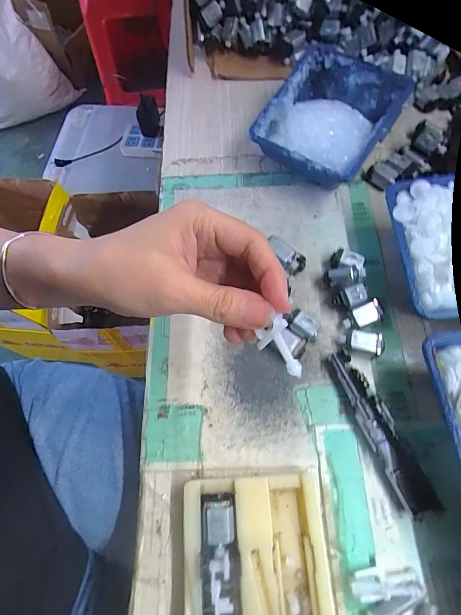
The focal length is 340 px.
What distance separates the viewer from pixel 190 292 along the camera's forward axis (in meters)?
0.165

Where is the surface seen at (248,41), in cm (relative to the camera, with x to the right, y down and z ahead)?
(2.2, -32.2, 40.9)

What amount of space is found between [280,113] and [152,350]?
0.871 ft

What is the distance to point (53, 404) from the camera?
31.4 cm

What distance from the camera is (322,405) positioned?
264mm

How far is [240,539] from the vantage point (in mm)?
215

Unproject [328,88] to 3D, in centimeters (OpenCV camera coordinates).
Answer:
(10.5, -23.3, 35.9)

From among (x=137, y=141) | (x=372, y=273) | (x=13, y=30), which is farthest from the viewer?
(x=13, y=30)

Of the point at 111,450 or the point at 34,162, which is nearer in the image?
the point at 111,450

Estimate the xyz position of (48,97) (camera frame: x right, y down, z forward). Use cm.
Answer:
(-69.8, -80.4, 129.5)

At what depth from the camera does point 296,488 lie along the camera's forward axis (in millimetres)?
229

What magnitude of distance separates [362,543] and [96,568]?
0.770ft

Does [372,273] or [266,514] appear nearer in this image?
[266,514]

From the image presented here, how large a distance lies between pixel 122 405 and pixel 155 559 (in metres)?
0.136

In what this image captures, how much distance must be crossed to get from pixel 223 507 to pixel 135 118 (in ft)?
3.080

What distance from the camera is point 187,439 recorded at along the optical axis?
0.258 meters

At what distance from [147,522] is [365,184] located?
35.6cm

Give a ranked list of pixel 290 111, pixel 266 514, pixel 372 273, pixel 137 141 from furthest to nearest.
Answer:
pixel 137 141
pixel 290 111
pixel 372 273
pixel 266 514

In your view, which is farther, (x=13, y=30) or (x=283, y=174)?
(x=13, y=30)

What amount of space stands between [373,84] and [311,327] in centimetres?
25.0

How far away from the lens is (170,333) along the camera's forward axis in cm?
28.8

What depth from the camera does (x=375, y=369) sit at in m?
0.273

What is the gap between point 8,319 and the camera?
643 millimetres
